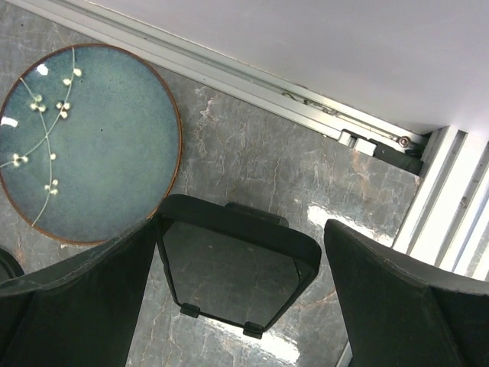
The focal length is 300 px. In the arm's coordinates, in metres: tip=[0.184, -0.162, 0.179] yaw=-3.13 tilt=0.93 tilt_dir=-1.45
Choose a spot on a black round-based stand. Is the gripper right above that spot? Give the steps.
Black round-based stand: pixel (11, 269)
Going straight down, the gripper lands at: (239, 226)
Offset right in the image ≈ -0.284 m
Offset up in the image ≈ -0.064 m
Image right, in the arm's axes = (cos(yaw), sin(yaw)) = (cos(-3.13), sin(-3.13)) = (-1.000, -0.012)
Image up, in the arm's axes = (-sin(yaw), cos(yaw)) = (0.012, -1.000)
Move = offset right × image right + offset up × image up = -0.284 × (-1.000, -0.012) + (-0.064) × (0.012, -1.000) = (0.283, 0.067) m
New position = tip + move = (0.184, -0.162) + (0.283, 0.067) = (0.467, -0.095) m
Length of the move = √(0.283² + 0.067²) = 0.291 m
Lined up (within 0.02 m)? 0.291 ≥ 0.02, so no
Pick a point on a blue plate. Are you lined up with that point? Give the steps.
Blue plate: pixel (90, 129)
Going straight down, the gripper lands at: (239, 226)
Offset right in the image ≈ -0.191 m
Offset up in the image ≈ 0.092 m
Image right, in the arm's axes = (cos(yaw), sin(yaw)) = (cos(-3.13), sin(-3.13)) = (-1.000, -0.012)
Image up, in the arm's axes = (-sin(yaw), cos(yaw)) = (0.012, -1.000)
Move = offset right × image right + offset up × image up = -0.191 × (-1.000, -0.012) + 0.092 × (0.012, -1.000) = (0.192, -0.090) m
New position = tip + move = (0.184, -0.162) + (0.192, -0.090) = (0.376, -0.252) m
Length of the move = √(0.192² + (-0.090)²) = 0.212 m
Lined up (within 0.02 m)? 0.212 ≥ 0.02, so no
